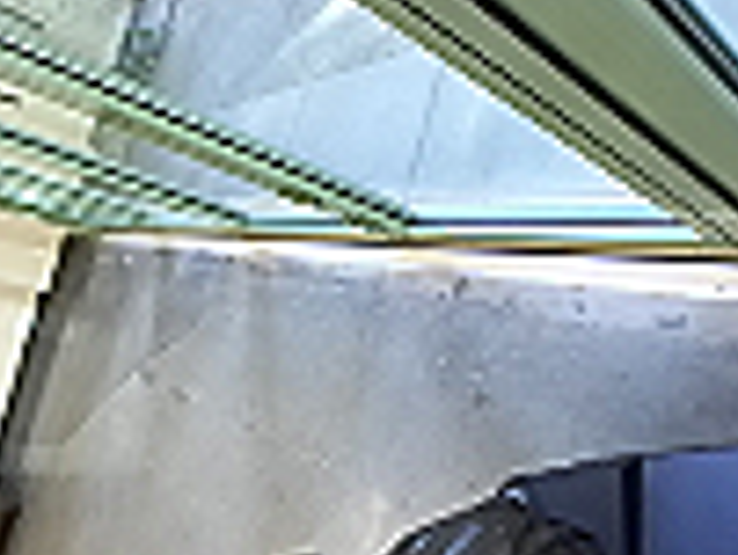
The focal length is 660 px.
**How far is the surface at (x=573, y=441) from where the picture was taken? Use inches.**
I'd say 46.8 in.

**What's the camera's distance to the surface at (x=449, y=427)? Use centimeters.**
Depth: 144.4 cm.

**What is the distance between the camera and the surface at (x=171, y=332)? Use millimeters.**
2759 mm from the camera.

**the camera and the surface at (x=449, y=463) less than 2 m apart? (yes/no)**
yes

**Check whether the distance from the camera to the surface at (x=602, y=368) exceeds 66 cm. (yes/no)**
yes

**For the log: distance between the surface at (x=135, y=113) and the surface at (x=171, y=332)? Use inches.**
The distance is about 64.3 in.

